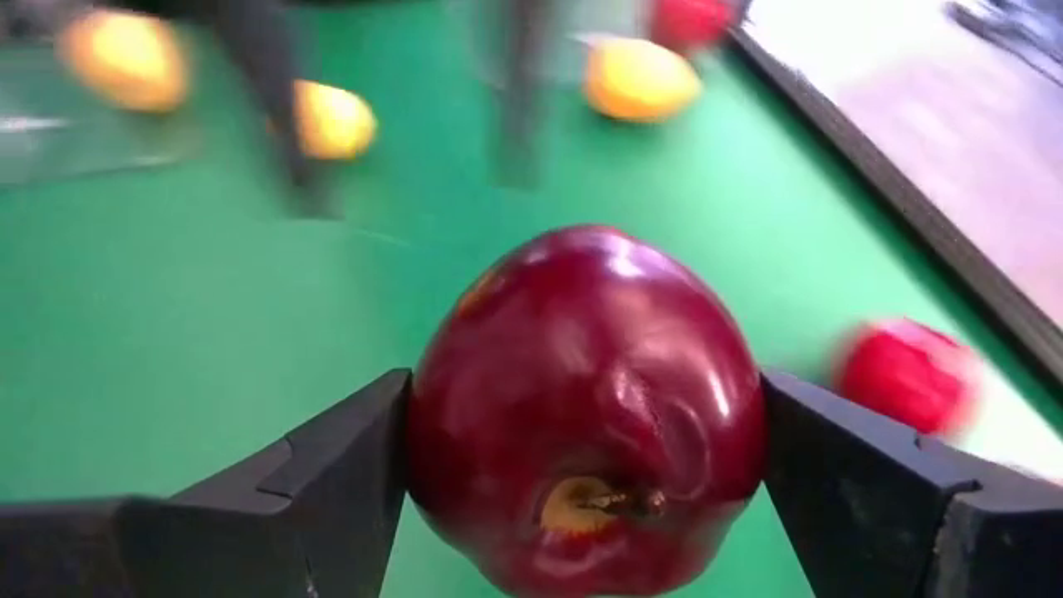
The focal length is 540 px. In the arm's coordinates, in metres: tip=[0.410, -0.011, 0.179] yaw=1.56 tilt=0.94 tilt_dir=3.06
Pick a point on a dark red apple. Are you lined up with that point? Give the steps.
Dark red apple: at (585, 407)
Where the gripper would land if it went straight down: (595, 389)
Offset right in the image ≈ -0.006 m
Offset up in the image ≈ -0.014 m
Image right, in the arm's axes = (cos(yaw), sin(yaw)) = (cos(1.56), sin(1.56)) = (0.011, 1.000)
Image up, in the arm's axes = (-sin(yaw), cos(yaw)) = (-1.000, 0.011)
Move = offset right × image right + offset up × image up = -0.006 × (0.011, 1.000) + (-0.014) × (-1.000, 0.011) = (0.014, -0.006) m
New position = tip + move = (0.410, -0.011) + (0.014, -0.006) = (0.424, -0.017) m
Length of the move = √(0.014² + (-0.006)²) = 0.015 m
Lined up (within 0.02 m)? 0.015 < 0.02, so yes
